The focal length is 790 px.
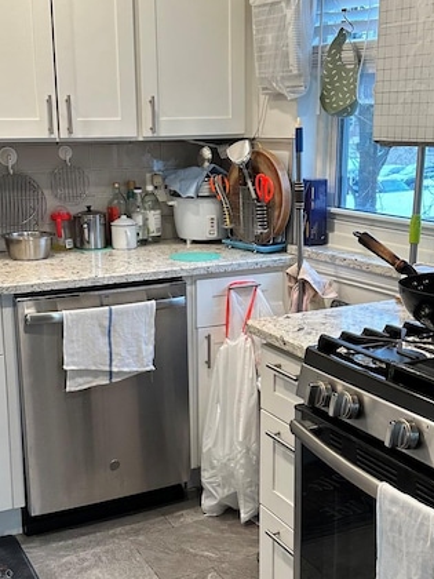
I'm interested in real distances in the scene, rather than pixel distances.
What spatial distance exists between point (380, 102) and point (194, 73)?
48.8 inches

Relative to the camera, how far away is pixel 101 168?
3339 millimetres

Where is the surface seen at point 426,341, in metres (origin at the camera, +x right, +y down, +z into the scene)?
(0.47, 0.12, 1.79)

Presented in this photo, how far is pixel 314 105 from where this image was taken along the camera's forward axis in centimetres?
310

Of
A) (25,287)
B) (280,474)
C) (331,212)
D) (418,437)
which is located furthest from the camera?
(331,212)

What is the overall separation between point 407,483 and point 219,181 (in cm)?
203

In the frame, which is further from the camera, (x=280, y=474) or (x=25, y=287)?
(x=25, y=287)

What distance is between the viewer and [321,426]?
171cm

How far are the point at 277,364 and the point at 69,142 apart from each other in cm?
156

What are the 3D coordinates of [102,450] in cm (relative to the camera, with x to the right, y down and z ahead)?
(-41, 58, 283)

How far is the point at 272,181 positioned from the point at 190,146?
1.88ft

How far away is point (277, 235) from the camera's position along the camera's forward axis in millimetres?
3156

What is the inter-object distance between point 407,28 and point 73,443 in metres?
1.73

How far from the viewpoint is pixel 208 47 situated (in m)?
3.20

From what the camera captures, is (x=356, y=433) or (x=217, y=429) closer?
(x=356, y=433)

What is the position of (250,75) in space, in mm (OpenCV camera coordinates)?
(138, -894, 3321)

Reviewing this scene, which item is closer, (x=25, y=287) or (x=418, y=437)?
(x=418, y=437)

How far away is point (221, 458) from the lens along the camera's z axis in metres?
2.85

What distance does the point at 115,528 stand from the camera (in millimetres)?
2865

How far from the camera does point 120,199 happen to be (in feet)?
11.1

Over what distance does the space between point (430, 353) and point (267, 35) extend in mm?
1808

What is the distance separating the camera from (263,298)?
9.90ft

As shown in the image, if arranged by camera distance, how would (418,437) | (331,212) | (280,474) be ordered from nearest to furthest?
(418,437) → (280,474) → (331,212)
